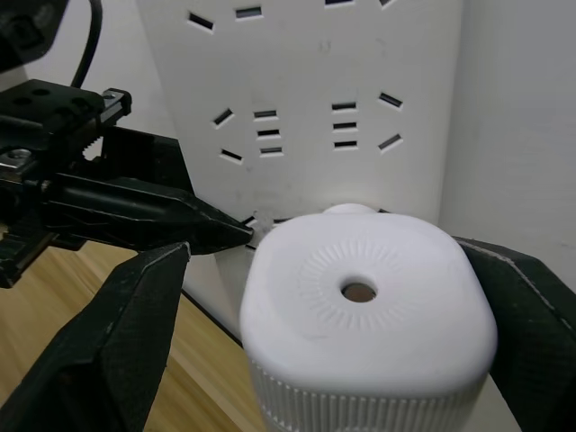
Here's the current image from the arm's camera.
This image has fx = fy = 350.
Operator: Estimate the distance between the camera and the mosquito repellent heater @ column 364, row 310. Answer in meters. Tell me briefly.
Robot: That's 0.075 m.
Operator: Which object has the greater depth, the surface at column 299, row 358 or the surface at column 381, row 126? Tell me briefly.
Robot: The surface at column 381, row 126 sits farther back.
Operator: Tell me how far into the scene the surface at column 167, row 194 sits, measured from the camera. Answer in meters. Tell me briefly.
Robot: About 0.127 m from the camera.
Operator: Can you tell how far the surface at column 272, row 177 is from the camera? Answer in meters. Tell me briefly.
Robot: 0.120 m or so.
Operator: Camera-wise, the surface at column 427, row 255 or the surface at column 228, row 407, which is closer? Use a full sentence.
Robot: It looks like the surface at column 427, row 255 is nearer.
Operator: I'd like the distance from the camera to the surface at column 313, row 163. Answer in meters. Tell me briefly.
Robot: The depth is 0.114 m.
